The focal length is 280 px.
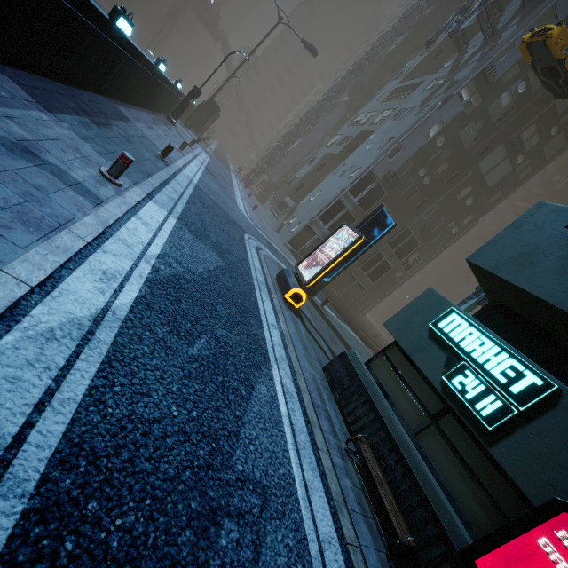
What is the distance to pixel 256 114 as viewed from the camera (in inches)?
2970

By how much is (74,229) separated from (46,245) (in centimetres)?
63

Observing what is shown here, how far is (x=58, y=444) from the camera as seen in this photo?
1.97m

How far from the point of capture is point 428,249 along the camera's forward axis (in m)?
26.9

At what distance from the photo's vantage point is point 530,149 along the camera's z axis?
73.7 feet

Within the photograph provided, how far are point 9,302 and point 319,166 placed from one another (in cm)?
3130

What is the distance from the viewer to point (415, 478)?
4.75 metres

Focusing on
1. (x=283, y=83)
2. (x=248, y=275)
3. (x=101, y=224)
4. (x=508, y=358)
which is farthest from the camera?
(x=283, y=83)

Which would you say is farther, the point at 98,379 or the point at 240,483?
the point at 240,483

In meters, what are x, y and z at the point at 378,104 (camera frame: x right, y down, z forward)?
(9.30, -17.69, 27.95)

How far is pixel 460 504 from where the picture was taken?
4.50 m

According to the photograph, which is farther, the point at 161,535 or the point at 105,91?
the point at 105,91

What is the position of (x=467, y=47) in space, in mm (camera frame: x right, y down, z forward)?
(14066, -18153, 21797)

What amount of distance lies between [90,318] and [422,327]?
6.28 m

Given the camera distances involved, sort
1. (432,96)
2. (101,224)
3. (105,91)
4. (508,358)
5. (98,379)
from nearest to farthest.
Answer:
(98,379), (101,224), (508,358), (105,91), (432,96)

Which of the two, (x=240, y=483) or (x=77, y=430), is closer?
(x=77, y=430)

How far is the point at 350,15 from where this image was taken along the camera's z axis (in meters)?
70.8

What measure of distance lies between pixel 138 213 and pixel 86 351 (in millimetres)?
3824

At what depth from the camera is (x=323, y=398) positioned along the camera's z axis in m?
6.28

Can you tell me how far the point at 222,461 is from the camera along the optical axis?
9.78 ft

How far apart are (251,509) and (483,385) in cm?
429

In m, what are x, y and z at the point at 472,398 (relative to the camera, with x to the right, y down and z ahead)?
(3.23, 1.95, 4.86)

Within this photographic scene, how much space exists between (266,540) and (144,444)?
5.02 ft
